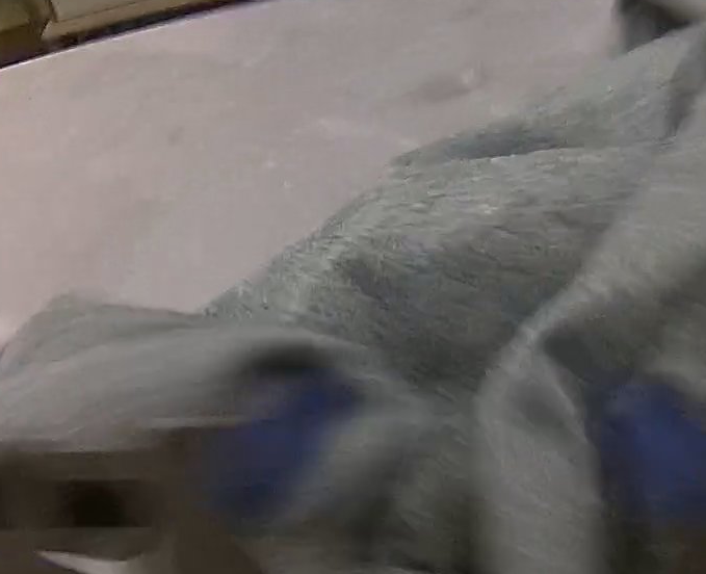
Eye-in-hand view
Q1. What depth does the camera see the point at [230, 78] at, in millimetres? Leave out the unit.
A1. 382

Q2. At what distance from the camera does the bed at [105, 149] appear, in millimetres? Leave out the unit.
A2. 359

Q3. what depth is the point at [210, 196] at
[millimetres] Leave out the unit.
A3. 311

